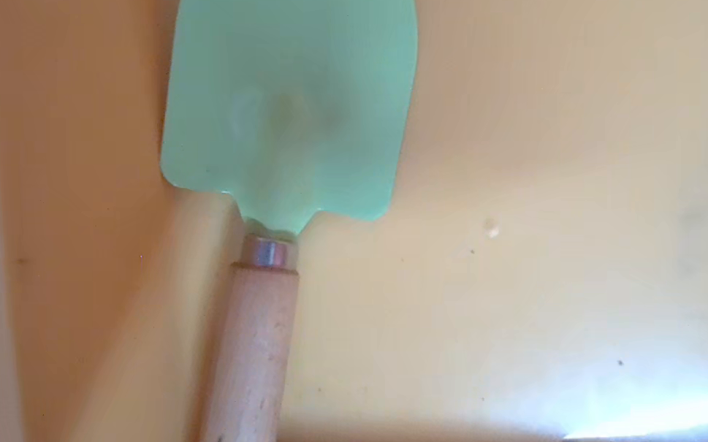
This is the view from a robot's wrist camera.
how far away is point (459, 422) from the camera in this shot 0.164 m.
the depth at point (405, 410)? 0.166 m.
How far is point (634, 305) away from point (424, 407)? 0.074 m.
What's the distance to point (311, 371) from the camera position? 0.166 m.
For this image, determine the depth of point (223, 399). 0.142 m.
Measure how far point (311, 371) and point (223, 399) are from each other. 0.033 m.
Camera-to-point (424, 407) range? 0.165 m.
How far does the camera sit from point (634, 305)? 0.151 m.
